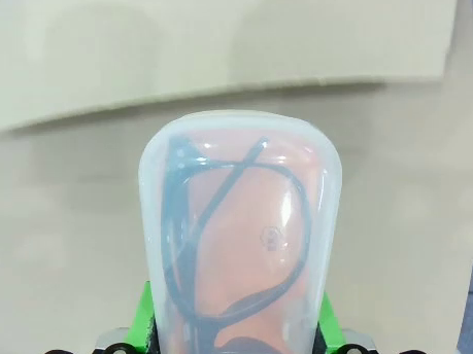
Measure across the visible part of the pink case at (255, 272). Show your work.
Physical size ≈ 5.6 cm
Opposite edges: (148, 272), (326, 272)
Size in the image = 326 - 148 = 178 px
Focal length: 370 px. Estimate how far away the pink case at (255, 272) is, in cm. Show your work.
Depth = focal length × physical size / size in the image = 370 × 5.6 / 178 = 11.6 cm
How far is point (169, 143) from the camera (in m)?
0.105
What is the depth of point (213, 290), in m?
0.113
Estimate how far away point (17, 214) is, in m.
0.280
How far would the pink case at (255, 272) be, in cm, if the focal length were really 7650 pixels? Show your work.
Depth = focal length × physical size / size in the image = 7650 × 5.6 / 178 = 240.7 cm
